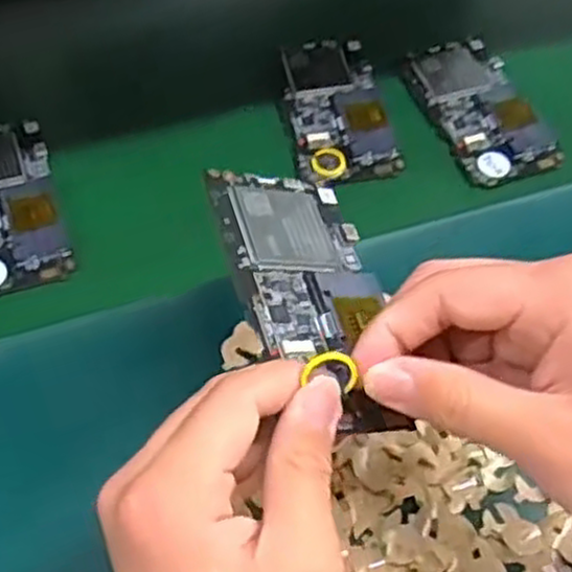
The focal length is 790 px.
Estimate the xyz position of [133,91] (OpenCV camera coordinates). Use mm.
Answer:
(-140, -177, 745)

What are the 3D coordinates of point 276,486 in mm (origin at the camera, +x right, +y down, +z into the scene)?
(-3, 65, 250)

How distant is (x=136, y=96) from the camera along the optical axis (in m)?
0.747

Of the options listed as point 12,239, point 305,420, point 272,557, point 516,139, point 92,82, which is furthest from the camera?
point 92,82

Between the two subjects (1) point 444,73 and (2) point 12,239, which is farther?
(1) point 444,73

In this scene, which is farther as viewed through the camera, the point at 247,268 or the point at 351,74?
the point at 351,74

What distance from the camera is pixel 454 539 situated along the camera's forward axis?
352mm

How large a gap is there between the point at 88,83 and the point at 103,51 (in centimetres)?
3.0

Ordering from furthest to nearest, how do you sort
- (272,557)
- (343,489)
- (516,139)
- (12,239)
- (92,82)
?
(92,82), (516,139), (12,239), (343,489), (272,557)

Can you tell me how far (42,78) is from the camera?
70.4 centimetres

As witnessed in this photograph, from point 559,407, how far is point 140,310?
0.807ft

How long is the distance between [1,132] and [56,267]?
0.111 meters

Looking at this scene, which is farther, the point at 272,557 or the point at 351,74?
the point at 351,74

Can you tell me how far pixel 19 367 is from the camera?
402mm

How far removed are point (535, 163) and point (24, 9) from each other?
0.447 metres

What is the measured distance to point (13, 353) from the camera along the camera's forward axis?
15.95 inches

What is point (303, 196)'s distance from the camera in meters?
0.352

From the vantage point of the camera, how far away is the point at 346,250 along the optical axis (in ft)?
1.130

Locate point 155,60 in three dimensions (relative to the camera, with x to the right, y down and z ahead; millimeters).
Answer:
(-119, -205, 742)

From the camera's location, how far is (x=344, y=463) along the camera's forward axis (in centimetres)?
36.7

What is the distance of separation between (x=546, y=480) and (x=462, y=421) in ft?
0.108

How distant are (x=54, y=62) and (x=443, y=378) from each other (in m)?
0.557

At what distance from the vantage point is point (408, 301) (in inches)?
10.59
